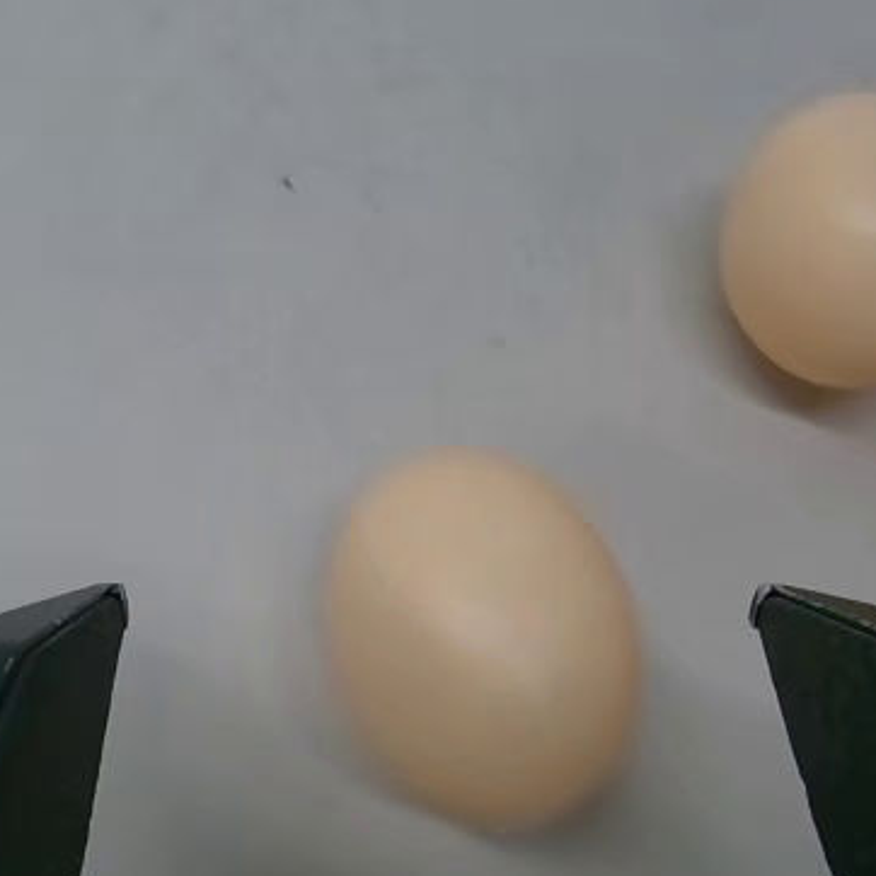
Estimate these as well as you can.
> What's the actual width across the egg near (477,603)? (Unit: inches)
1.5 inches.
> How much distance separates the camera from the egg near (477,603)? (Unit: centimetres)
10.9 centimetres.
